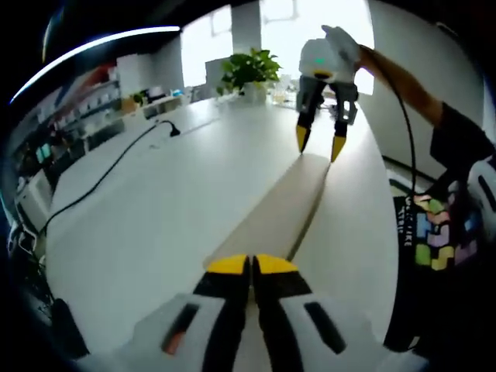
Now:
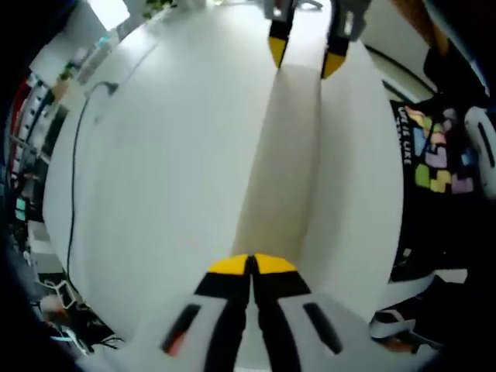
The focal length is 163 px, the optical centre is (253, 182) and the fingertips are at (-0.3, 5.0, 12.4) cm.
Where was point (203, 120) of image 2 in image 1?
[231, 177]
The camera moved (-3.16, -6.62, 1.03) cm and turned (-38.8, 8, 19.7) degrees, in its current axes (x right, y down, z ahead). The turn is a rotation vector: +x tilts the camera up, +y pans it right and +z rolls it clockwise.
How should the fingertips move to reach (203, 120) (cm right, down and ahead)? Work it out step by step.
Same point in image 1: (231, 177)
Lens distortion: too large to triangulate
Depth by eye: about 18.5 cm
Right of the camera: about -6.2 cm
Down from the camera: about -7.8 cm
From the fingertips = (right, down, depth) - fingertips = (-6.2, -7.8, 18.5) - (-0.3, 5.0, 12.4) = (-5.9, -12.8, 6.1) cm
Would closing now pinch that exact spot? no
